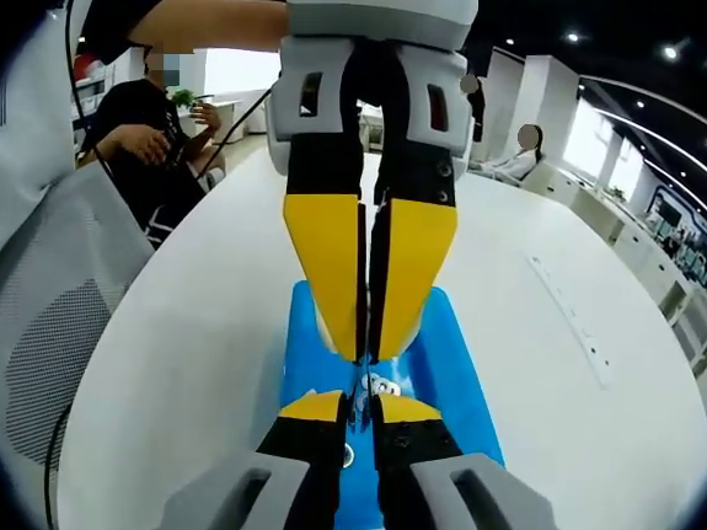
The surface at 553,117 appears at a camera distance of 254.8 cm.
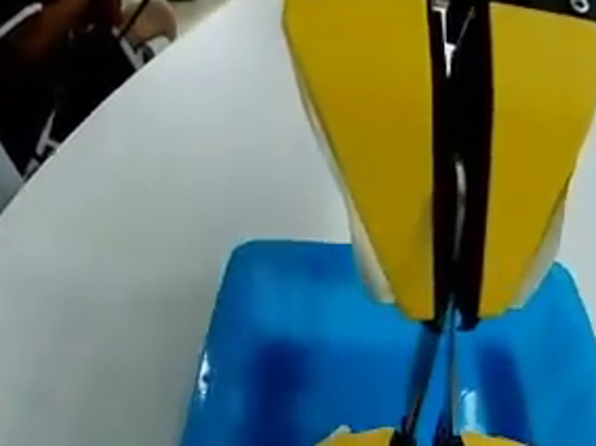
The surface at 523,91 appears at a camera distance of 5.6 cm.
